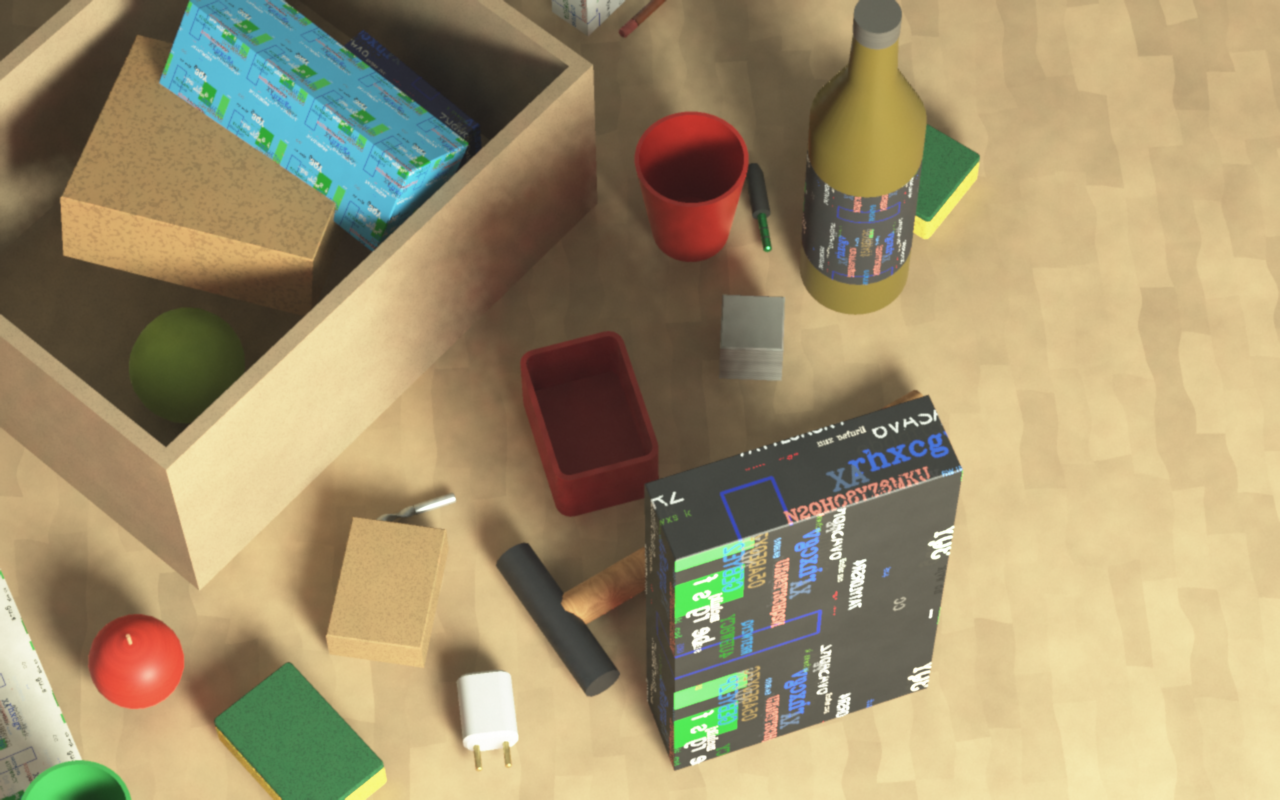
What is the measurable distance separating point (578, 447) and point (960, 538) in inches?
10.40

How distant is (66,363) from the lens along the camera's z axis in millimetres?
2297

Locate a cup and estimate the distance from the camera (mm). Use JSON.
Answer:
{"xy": [691, 182], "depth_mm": 2346}

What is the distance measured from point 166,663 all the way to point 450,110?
1.444 feet

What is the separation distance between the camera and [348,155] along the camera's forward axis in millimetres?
2163

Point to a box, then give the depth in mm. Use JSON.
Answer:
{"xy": [797, 580], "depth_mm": 1964}

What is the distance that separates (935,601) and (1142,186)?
0.446 meters

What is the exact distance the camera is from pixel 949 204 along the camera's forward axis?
2.342 metres

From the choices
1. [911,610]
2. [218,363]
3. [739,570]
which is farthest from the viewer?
[218,363]

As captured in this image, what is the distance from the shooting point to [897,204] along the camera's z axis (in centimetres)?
220.4

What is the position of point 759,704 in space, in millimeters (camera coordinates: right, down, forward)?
(75, 191, 2104)

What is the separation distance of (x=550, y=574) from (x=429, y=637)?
8.9cm

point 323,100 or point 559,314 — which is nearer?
point 323,100

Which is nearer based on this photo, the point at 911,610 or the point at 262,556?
the point at 911,610

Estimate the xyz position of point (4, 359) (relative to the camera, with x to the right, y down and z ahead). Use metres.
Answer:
(-0.408, -0.026, 2.147)

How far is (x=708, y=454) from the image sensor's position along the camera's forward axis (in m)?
2.263

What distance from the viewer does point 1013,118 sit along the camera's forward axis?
2394mm

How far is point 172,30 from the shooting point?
2.346 meters

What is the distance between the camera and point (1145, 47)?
2.424 metres
